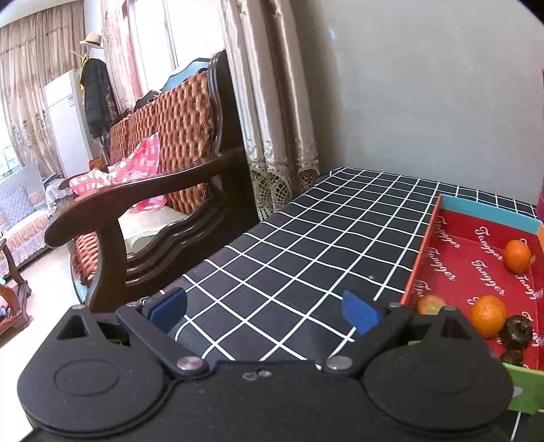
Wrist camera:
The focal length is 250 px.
(1) How far is the point at (x=223, y=198) to the point at (x=96, y=86), in metres?
Solution: 1.701 m.
(2) Which object, the point at (x=246, y=108) or the point at (x=223, y=198), has more distance to the camera?
Solution: The point at (x=223, y=198).
(3) Give me the direct distance from the point at (x=246, y=108) to the point at (x=164, y=238). Answer in metres.
Solution: 0.398 m.
